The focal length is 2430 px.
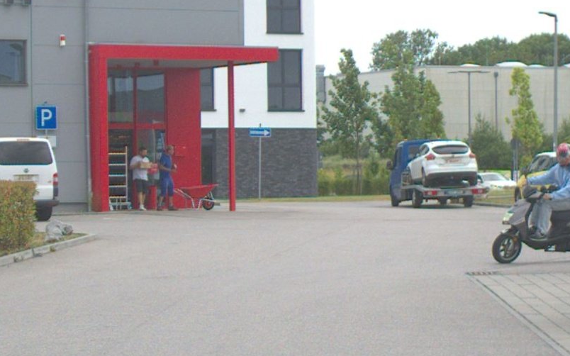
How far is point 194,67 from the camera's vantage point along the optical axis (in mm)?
69370

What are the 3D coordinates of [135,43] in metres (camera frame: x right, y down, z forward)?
(-3.91, -3.50, 63.37)

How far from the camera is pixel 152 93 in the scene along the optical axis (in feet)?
226

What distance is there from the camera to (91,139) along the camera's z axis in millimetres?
63458

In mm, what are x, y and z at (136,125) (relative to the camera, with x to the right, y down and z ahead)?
(-4183, -1492, 68477)

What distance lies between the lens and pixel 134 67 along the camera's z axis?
6837cm

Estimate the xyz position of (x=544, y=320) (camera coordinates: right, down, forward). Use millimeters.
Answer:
(2470, 1352, 23210)

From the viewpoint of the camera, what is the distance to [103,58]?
209ft

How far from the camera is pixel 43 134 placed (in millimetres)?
57014

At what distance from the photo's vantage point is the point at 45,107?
206 ft

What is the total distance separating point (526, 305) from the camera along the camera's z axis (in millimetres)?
25332

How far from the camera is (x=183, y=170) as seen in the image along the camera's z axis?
66206 mm
